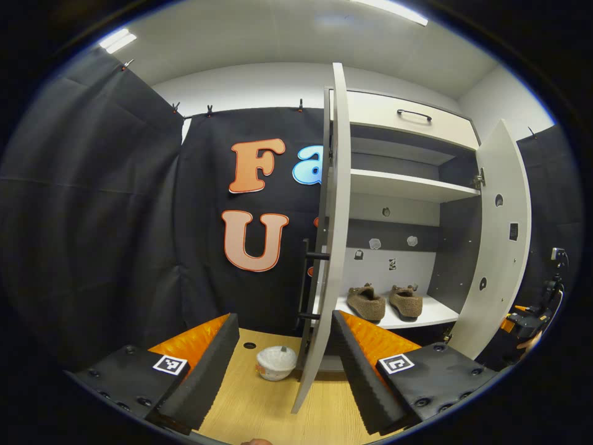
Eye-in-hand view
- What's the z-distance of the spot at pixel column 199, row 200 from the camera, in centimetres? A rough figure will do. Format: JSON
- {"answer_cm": 97}
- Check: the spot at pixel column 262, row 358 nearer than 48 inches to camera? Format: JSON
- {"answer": true}
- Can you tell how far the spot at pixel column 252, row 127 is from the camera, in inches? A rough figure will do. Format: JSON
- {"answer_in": 40}
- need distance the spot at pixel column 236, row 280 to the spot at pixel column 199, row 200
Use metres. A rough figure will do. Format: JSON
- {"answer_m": 0.52}
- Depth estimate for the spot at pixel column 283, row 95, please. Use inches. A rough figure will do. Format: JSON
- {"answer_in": 42}
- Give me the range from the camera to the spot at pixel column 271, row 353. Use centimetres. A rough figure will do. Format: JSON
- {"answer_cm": 51}
